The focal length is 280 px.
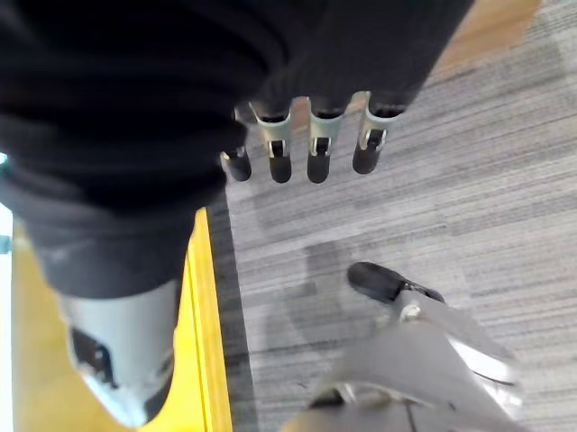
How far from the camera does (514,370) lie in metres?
0.256

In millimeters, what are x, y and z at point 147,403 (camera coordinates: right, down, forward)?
(-35, 49, 80)

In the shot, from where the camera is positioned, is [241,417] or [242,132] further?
[241,417]

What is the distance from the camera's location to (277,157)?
18.3cm

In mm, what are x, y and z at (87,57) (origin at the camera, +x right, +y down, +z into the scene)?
(-28, -25, 42)

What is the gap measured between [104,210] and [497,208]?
2.219ft

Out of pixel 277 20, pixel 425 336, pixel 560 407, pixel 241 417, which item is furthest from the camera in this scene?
pixel 241 417

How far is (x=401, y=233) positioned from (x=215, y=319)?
409mm

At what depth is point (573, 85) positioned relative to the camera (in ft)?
1.720

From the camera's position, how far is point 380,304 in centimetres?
59.9

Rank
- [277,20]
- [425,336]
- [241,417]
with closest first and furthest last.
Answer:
[277,20] → [425,336] → [241,417]

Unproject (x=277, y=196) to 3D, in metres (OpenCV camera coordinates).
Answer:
(0.007, -0.080, 0.689)

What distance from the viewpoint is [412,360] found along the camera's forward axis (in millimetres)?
164

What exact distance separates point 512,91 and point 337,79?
0.685 m

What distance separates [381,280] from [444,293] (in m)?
0.119

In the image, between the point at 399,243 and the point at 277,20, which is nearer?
the point at 277,20

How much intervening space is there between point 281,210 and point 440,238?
0.339 m

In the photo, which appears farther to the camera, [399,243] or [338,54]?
[399,243]

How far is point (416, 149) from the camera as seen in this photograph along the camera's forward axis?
23.70 inches

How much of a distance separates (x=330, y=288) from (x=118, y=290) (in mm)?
603

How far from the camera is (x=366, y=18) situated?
0.220 feet

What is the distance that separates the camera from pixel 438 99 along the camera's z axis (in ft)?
1.953

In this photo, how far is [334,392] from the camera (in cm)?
13.6
